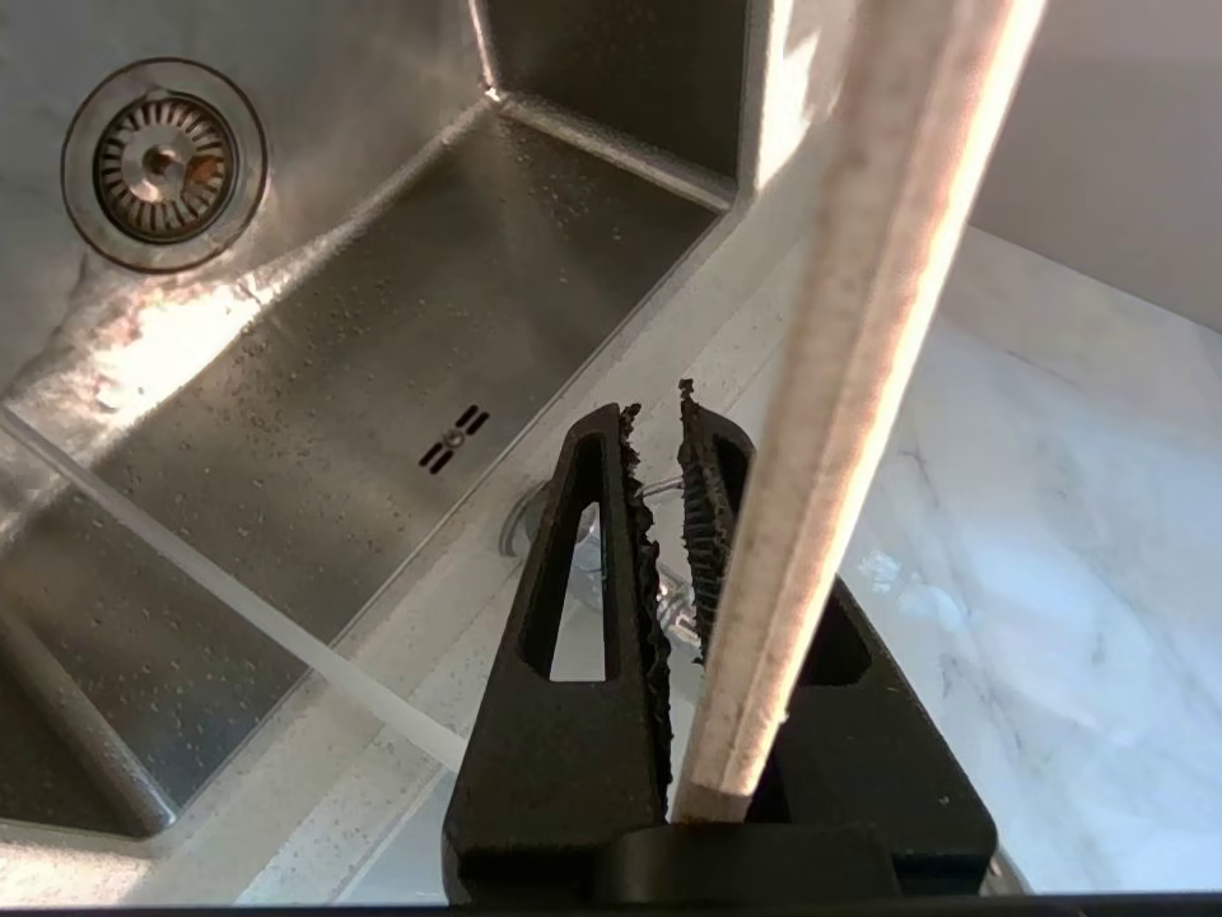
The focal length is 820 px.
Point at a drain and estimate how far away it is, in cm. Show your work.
Position in the image: (163, 144)
Endpoints: (164, 60), (164, 270)
Span in pixels = 270 - 60 = 210 px
Real span: about 11.2 cm
Depth = focal length * real span / span in pixels = 820 * 11.2 / 210 = 43.7 cm
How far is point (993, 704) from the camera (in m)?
0.490
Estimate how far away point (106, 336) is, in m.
0.460
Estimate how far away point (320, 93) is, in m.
0.493
